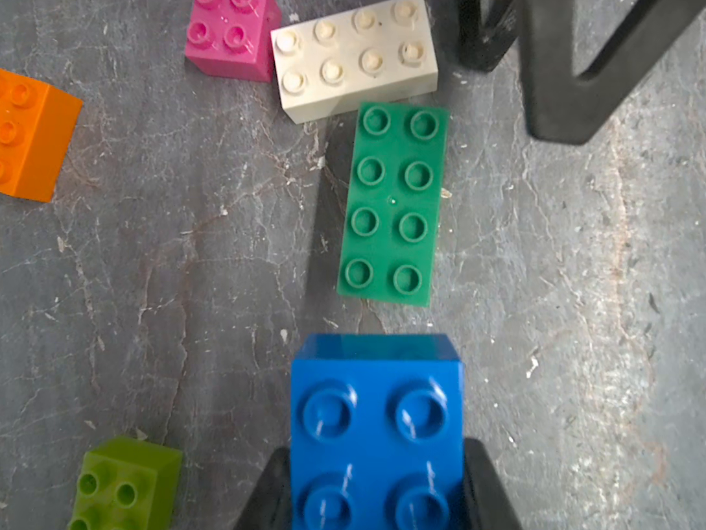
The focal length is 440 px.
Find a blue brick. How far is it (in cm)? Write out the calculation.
Pixel: (376, 387)
Opposite edges: (292, 483), (461, 483)
Apparent size = 461 - 292 = 169 px
Actual size ~ 3.0 cm
Distance from the camera = focal length * actual size / apparent size = 440 * 3.0 / 169 = 7.8 cm
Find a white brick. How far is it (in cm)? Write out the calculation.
Pixel: (368, 44)
Opposite edges: (276, 77), (431, 41)
Apparent size = sqrt((431 - 276)**2 + (77 - 41)**2) = 159 px
Actual size ~ 6.4 cm
Distance from the camera = focal length * actual size / apparent size = 440 * 6.4 / 159 = 17.7 cm
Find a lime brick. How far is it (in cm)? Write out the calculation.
Pixel: (130, 471)
Opposite edges: (77, 485), (172, 506)
Apparent size = sqrt((172 - 77)**2 + (506 - 485)**2) = 97 px
Actual size ~ 3.7 cm
Distance from the camera = focal length * actual size / apparent size = 440 * 3.7 / 97 = 16.8 cm
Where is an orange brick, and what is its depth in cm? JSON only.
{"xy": [23, 117], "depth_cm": 18.7}
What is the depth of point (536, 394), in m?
0.17
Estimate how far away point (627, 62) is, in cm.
9.6
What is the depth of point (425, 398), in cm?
7.7
